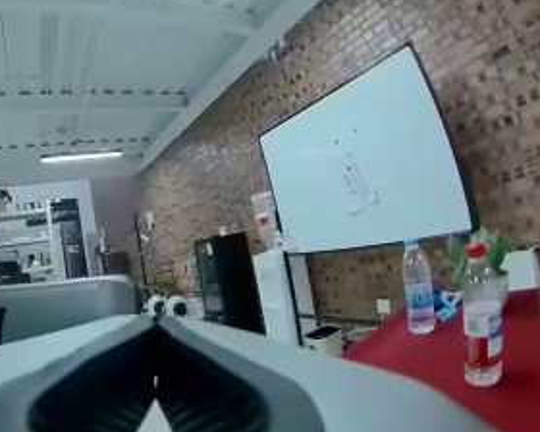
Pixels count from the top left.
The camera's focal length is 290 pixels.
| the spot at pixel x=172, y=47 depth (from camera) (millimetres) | 2518 |
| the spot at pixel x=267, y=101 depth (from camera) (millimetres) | 2529 |
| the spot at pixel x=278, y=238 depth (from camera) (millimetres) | 2135 |
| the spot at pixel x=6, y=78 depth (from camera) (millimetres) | 1838 |
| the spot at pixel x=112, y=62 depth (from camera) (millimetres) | 2371 |
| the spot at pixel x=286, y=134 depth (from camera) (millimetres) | 2030 |
